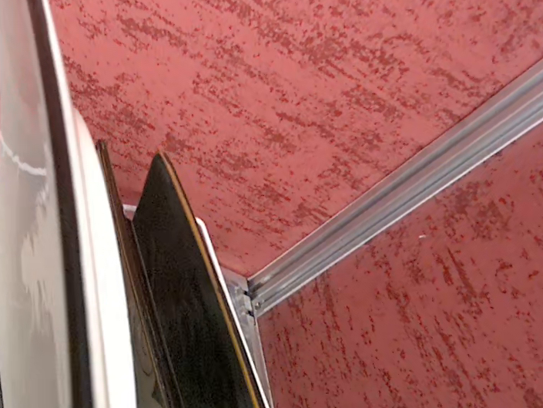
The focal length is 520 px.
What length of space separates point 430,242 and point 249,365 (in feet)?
1.309

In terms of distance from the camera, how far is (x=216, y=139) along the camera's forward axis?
1.864 feet

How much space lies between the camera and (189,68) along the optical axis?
0.499 metres

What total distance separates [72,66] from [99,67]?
1.02 inches

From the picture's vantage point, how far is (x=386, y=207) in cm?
66.8

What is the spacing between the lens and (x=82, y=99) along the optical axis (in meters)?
0.493

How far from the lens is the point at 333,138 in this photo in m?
0.608

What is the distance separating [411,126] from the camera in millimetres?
624

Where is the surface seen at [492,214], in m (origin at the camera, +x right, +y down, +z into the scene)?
(0.199, 0.010, 0.608)

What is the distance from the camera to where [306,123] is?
58.4 cm

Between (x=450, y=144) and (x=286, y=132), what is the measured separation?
6.68 inches

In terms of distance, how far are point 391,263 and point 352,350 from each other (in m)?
0.102

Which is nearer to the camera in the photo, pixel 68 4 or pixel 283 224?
pixel 68 4

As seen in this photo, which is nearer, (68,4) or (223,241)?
(68,4)

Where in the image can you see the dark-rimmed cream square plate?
(29, 284)

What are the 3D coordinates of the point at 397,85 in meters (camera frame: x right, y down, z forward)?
(0.111, -0.108, 0.579)

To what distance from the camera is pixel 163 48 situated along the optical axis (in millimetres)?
477
